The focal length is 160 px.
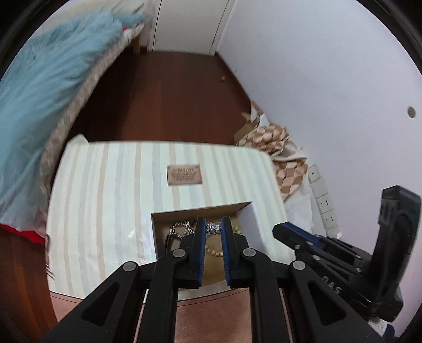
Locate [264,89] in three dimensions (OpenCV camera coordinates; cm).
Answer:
(40.6, -70.2, 108.1)

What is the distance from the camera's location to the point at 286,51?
29.94 inches

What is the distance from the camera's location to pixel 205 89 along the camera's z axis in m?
1.313

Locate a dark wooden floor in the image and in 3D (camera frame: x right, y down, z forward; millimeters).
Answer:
(169, 100), at (-332, -607, 1120)

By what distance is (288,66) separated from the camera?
0.789 meters

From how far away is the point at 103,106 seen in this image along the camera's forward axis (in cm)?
92.0

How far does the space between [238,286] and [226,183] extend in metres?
0.313

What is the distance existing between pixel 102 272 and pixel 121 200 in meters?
0.149

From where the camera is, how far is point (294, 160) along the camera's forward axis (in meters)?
0.755

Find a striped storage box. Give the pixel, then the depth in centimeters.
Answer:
(106, 197), 27.6 centimeters

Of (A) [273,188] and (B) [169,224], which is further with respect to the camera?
(A) [273,188]

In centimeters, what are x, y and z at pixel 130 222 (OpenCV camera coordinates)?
(-15.6, 8.3, 27.3)

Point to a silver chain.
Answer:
(182, 228)

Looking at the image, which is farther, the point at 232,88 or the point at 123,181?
the point at 232,88

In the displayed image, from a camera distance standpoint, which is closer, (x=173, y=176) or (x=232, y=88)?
(x=173, y=176)

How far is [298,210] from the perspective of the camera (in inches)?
28.69

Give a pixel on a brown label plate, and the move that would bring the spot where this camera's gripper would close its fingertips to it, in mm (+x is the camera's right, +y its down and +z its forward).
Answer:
(185, 175), offset (-59, -44, 221)

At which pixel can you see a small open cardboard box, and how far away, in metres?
(161,232), 0.279 metres

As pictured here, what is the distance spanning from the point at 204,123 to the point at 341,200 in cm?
98.0

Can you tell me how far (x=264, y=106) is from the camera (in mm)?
1115

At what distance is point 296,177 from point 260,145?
24.2 cm

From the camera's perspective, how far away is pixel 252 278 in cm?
6.0

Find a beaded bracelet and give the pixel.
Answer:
(214, 252)
